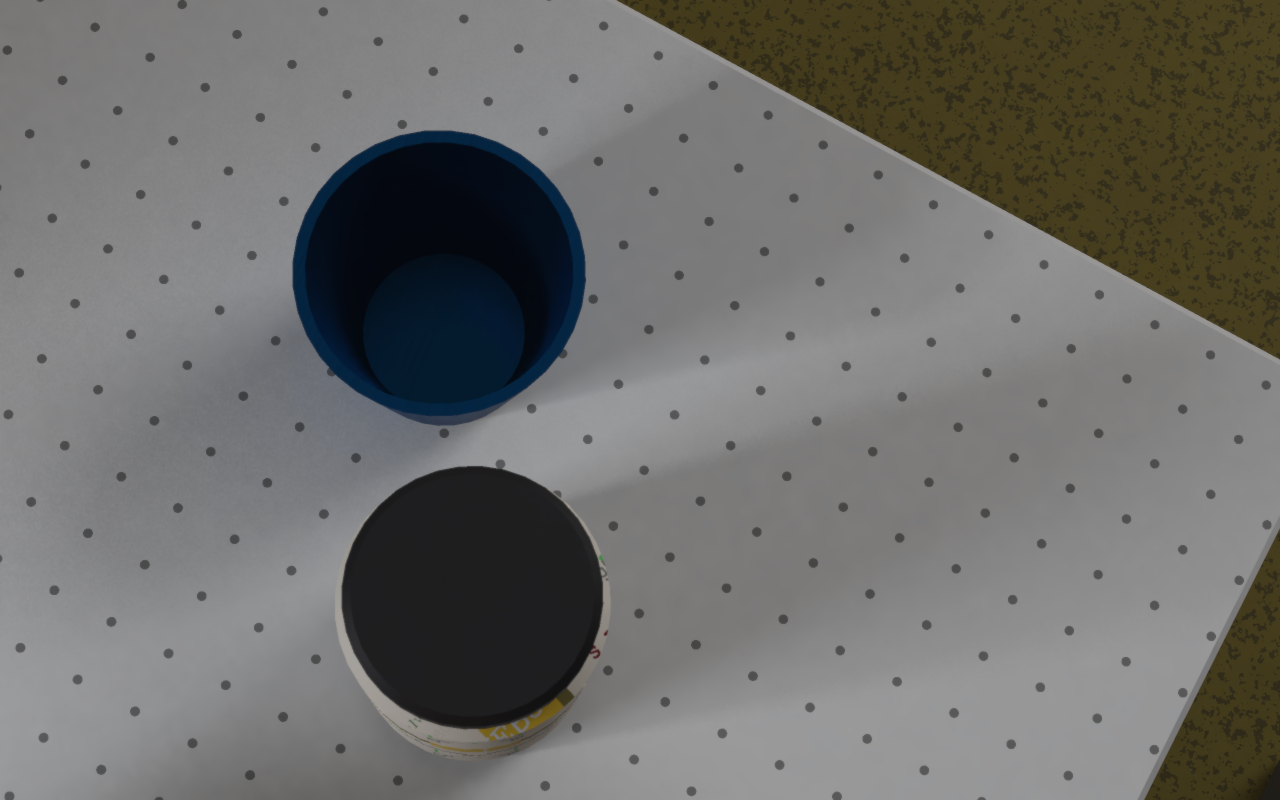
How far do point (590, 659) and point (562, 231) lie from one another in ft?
0.378

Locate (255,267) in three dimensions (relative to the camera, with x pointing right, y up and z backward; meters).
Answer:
(-0.103, 0.035, -0.713)

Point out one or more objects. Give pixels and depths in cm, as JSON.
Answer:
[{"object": "cup", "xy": [439, 275], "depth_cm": 71.1}]

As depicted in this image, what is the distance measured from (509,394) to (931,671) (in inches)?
5.88

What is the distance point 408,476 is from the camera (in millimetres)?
705

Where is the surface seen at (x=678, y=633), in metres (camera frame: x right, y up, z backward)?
(0.010, -0.061, -0.702)

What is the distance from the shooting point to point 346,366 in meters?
0.635

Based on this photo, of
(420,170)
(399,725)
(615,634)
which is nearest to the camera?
(399,725)

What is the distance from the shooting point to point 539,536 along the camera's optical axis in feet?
1.856

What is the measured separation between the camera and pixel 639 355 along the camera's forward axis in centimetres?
71.5

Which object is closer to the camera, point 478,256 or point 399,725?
point 399,725

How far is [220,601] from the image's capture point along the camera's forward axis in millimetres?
697

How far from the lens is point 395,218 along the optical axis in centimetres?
67.9

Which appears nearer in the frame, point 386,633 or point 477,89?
point 386,633

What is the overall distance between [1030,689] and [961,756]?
2.6 centimetres

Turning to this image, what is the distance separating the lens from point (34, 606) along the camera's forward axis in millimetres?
694

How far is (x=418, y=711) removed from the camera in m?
0.559

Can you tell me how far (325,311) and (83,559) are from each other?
10.2 centimetres
